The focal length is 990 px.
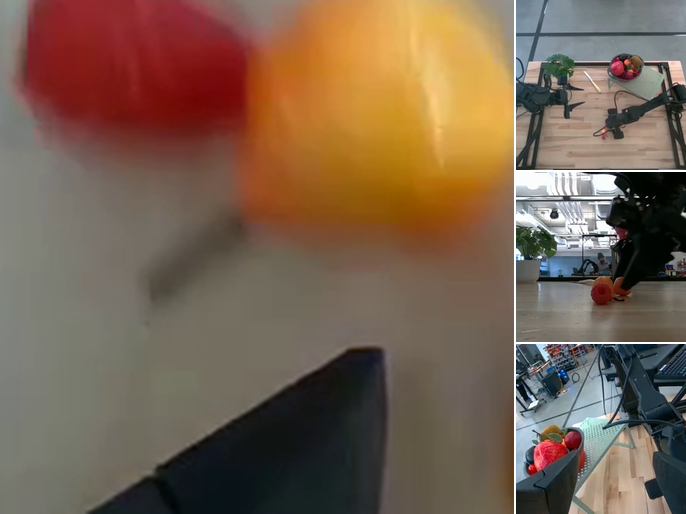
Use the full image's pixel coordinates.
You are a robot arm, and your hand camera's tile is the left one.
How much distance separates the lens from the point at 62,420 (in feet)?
0.43

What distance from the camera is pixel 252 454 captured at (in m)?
0.08

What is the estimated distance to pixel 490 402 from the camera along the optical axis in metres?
0.12

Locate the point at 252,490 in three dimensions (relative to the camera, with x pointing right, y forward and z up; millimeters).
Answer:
(0, 76, -17)

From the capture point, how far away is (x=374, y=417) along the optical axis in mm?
100

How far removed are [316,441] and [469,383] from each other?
4.1 centimetres

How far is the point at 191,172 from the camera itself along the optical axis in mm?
134

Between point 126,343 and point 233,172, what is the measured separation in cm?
2.5

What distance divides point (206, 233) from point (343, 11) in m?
0.04

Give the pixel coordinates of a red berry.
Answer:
(130, 50)

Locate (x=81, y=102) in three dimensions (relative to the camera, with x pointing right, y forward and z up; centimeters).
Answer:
(-1.9, 12.4, 1.8)

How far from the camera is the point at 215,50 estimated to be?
12.3 centimetres

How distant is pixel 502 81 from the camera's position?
0.350ft

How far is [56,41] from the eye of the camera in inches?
4.84

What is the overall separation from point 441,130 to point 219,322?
0.137ft
